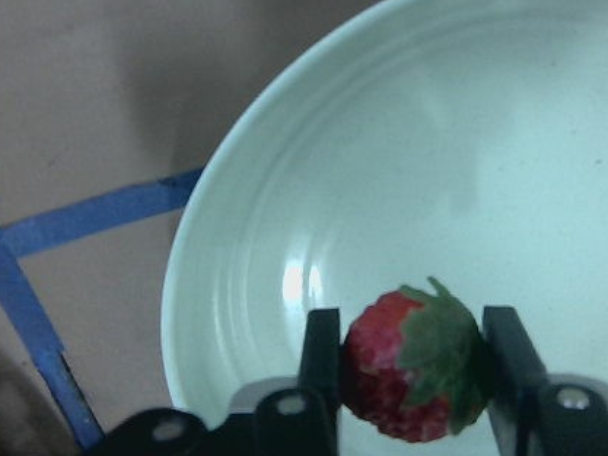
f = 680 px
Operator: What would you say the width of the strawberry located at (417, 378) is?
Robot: approx. 0.031m
